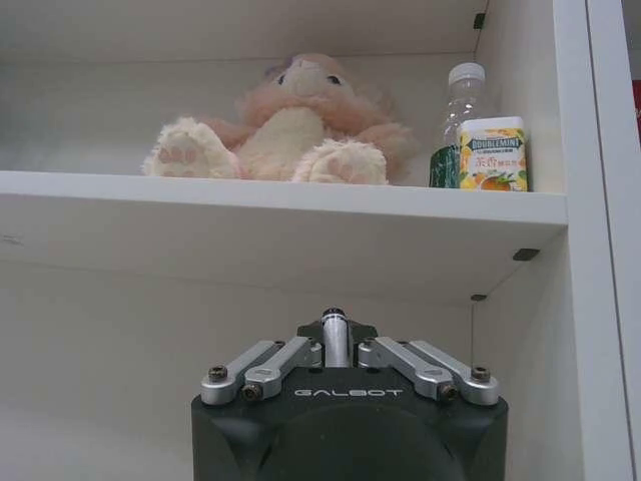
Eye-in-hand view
Pixel (565, 438) nearer to the lens than the carton @ (493, 153)? Yes
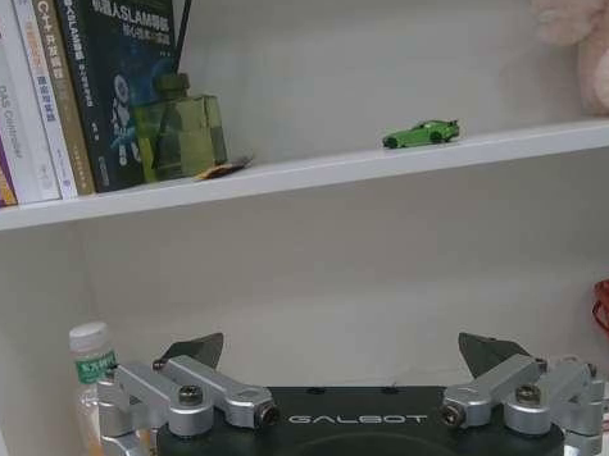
The tiny green car @ (421, 135) nearer to the lens than pixel (244, 54)? Yes
